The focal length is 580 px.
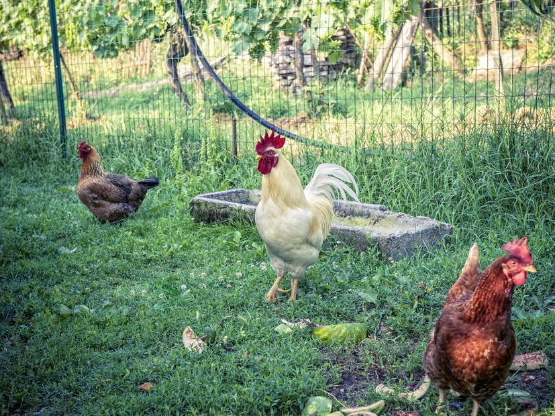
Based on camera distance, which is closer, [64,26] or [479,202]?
[479,202]

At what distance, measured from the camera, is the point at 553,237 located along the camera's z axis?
15.6 feet

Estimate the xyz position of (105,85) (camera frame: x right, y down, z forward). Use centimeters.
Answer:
(-283, -201, 963)

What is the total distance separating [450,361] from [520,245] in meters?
0.63

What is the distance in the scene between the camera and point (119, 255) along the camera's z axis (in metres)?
5.36

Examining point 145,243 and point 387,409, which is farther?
point 145,243

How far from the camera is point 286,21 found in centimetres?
767

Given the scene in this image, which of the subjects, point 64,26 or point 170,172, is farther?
point 64,26

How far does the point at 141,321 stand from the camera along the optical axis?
3.99 meters

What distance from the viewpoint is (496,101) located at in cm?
643

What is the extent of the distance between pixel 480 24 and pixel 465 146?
12.9ft

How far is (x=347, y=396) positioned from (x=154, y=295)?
1.92 m

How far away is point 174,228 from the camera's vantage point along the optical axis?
606 centimetres

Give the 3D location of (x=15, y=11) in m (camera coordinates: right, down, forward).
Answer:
(-4.69, -3.51, 10.52)

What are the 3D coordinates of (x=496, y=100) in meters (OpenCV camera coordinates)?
(2.26, -1.11, 5.91)

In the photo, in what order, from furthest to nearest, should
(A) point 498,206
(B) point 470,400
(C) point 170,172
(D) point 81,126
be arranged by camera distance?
(D) point 81,126 > (C) point 170,172 > (A) point 498,206 > (B) point 470,400

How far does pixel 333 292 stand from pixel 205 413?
5.59ft

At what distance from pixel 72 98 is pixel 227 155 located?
4.89 meters

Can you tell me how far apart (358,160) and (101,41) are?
5246 millimetres

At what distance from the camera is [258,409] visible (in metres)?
2.98

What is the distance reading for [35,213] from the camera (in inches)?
270

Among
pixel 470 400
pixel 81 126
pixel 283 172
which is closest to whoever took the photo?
pixel 470 400

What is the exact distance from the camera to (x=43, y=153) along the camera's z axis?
9.02 meters
